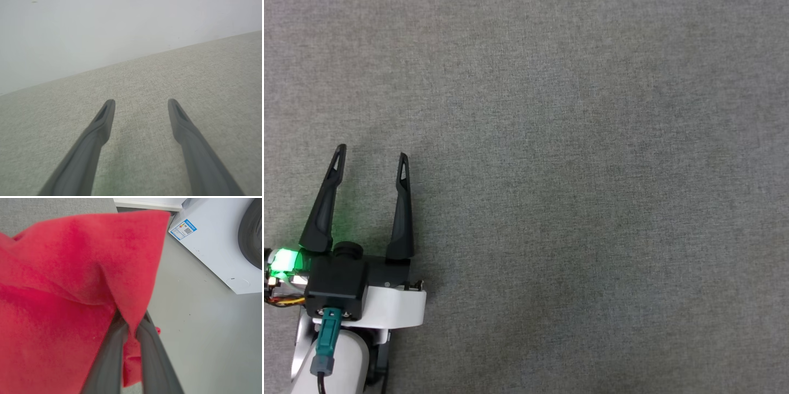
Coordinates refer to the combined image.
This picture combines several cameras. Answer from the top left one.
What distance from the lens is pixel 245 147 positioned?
8.9 cm

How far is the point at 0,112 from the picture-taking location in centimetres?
23.7

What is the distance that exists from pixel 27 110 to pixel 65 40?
12.18 inches

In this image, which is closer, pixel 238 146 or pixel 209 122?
pixel 238 146

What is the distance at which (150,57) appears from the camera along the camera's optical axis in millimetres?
278

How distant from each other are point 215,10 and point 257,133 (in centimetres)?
52.0

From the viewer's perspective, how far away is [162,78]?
0.190 metres

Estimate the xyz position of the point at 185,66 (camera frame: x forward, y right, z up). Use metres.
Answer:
(0.205, 0.088, 0.051)

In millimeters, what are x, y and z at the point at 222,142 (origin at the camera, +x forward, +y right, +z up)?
(97, 72, -36)

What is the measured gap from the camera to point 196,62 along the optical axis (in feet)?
0.676

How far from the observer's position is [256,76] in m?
0.142

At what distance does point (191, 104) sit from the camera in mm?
135

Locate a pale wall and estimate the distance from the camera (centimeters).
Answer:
(81, 32), 43.2 centimeters

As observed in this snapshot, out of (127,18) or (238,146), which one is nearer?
(238,146)

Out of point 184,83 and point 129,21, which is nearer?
point 184,83

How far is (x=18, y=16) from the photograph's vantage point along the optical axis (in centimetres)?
39.3

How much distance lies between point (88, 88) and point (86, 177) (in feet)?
0.557

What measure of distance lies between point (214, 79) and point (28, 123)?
9.73 inches
